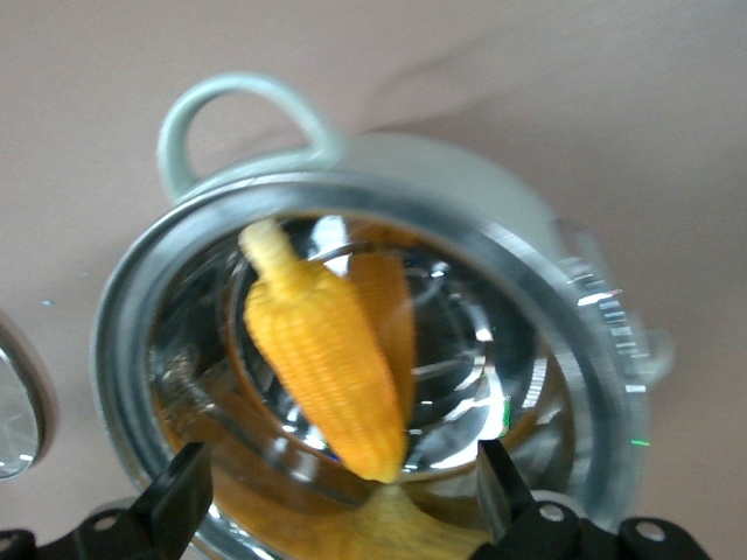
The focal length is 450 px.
For the corn @ (x=305, y=317), is its width over 8 centimeters? (yes/no)

no

